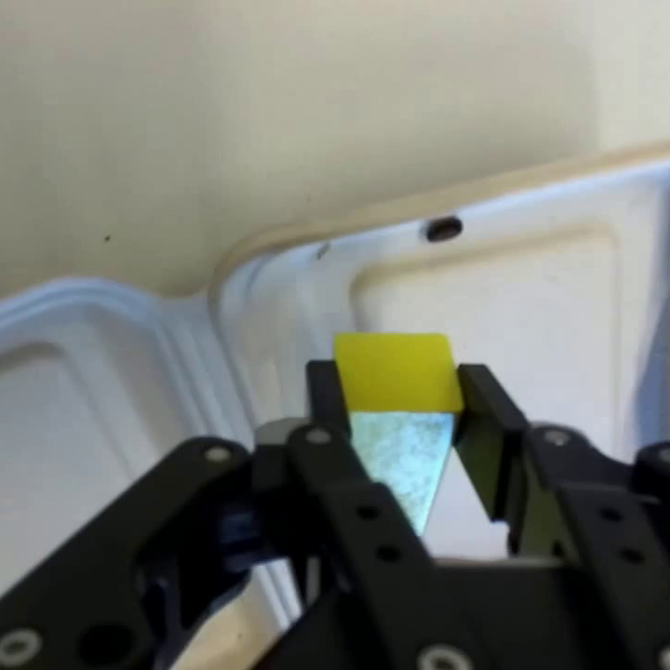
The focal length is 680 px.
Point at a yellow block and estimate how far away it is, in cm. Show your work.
Location: (396, 366)
Endpoints: (339, 372), (455, 372)
Size in pixels = 455 - 339 = 116 px
Physical size ≈ 2.8 cm
Distance = focal length · physical size / size in pixels = 680 · 2.8 / 116 = 16.4 cm
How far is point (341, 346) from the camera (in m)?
0.17
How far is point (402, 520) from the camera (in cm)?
9.6
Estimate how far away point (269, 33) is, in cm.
20.2
